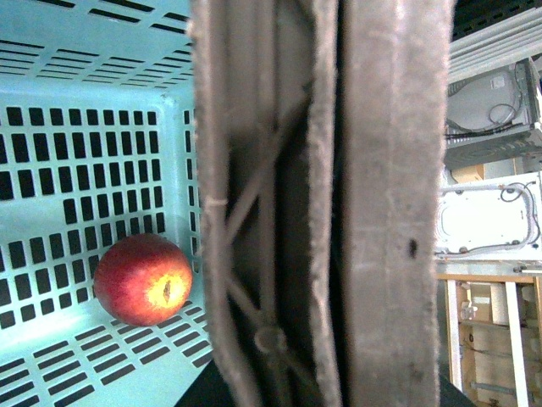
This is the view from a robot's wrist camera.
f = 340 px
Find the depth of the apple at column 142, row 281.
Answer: Approximately 25.3 cm
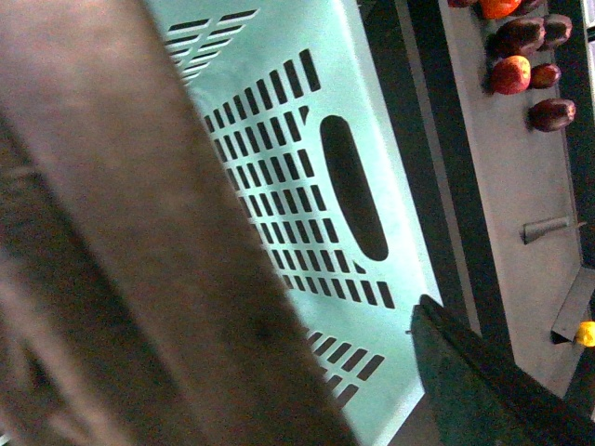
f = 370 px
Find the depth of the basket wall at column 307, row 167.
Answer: Approximately 27.4 cm
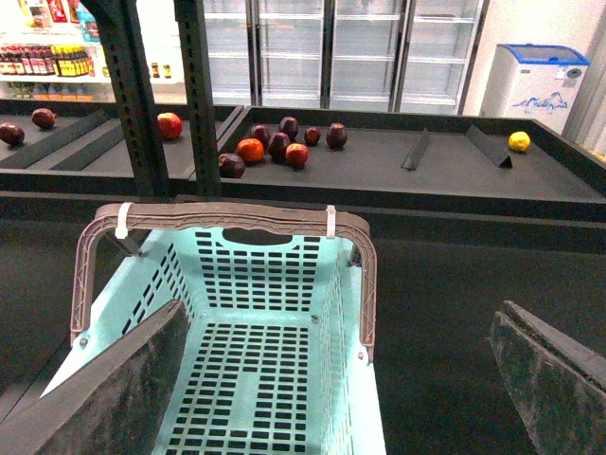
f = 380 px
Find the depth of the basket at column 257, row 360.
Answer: Approximately 57.5 cm
